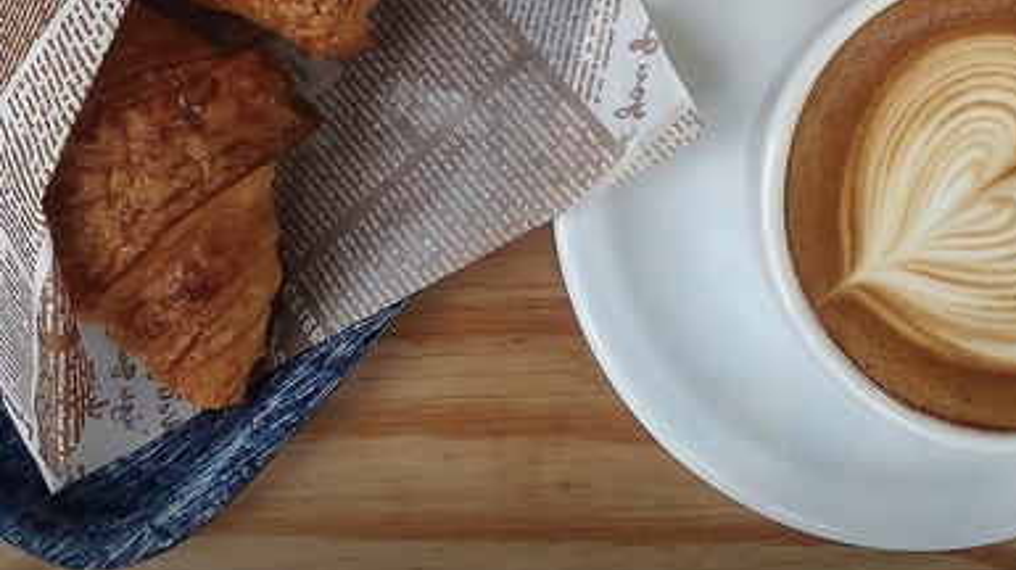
Looking at the browned pastry crust located at column 178, row 204, how wide is it? Report lengths in centimeters. Answer in a sentence.
The browned pastry crust located at column 178, row 204 has a width of 4.9 centimeters.
what is distance of the coffee crema to the camera
Report lengths in centimeters. Answer in a sentence.
From where the picture was taken, the coffee crema is about 43.1 centimeters away.
how far between the coffee crema located at column 1014, row 199 and the browned pastry crust located at column 178, row 204
Report lengths in centimeters. Answer in a sentence.
The Euclidean distance from the coffee crema located at column 1014, row 199 to the browned pastry crust located at column 178, row 204 measures 18.0 centimeters.
Let me know the depth of the browned pastry crust located at column 178, row 204. Report lengths in centimeters. Answer in a sentence.
In camera coordinates, the browned pastry crust located at column 178, row 204 has a depth of 47.0 centimeters.
